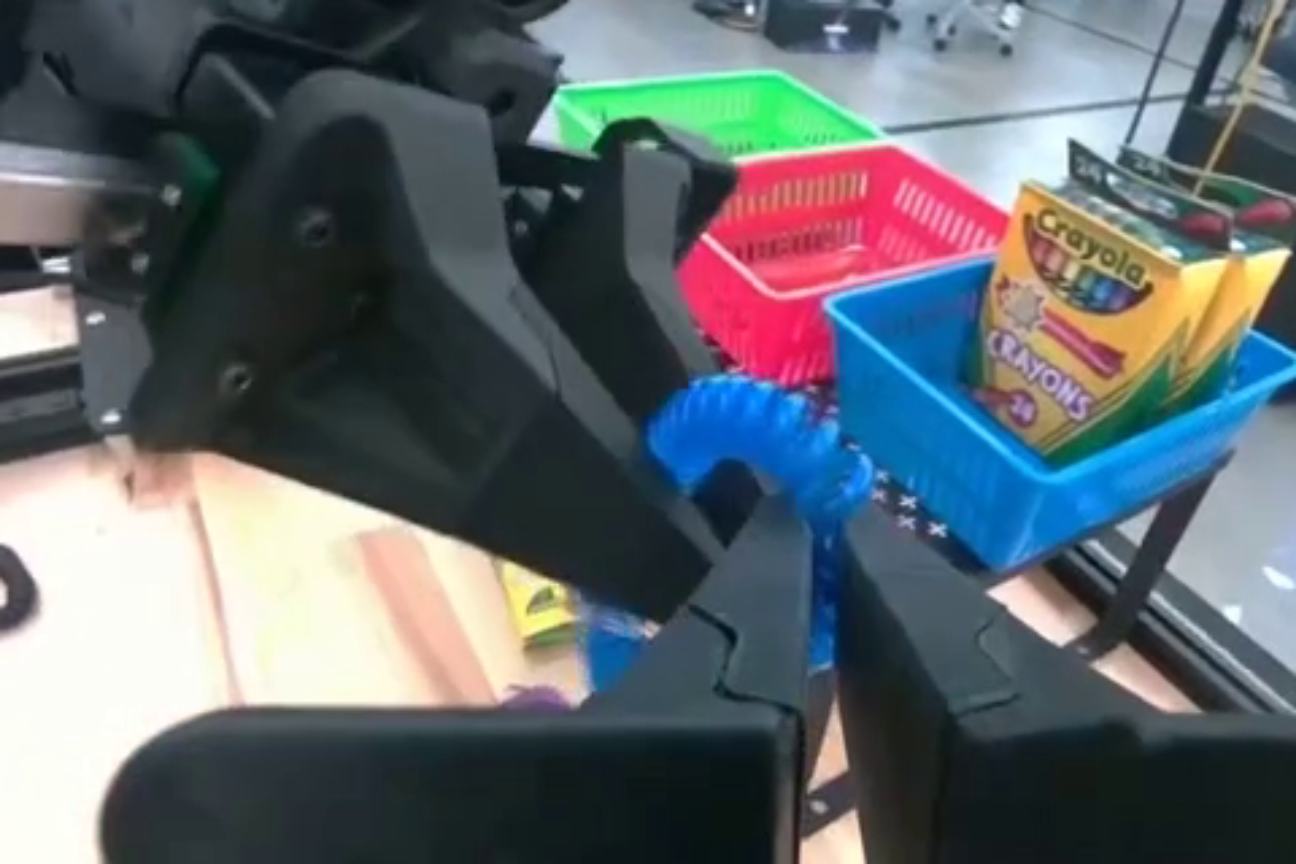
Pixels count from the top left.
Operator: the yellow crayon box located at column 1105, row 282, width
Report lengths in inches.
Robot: Around 3.0 inches.
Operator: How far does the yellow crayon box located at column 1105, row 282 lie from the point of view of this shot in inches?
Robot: Around 12.1 inches.
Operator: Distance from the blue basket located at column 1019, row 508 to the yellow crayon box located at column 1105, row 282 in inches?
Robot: Around 3.7 inches.
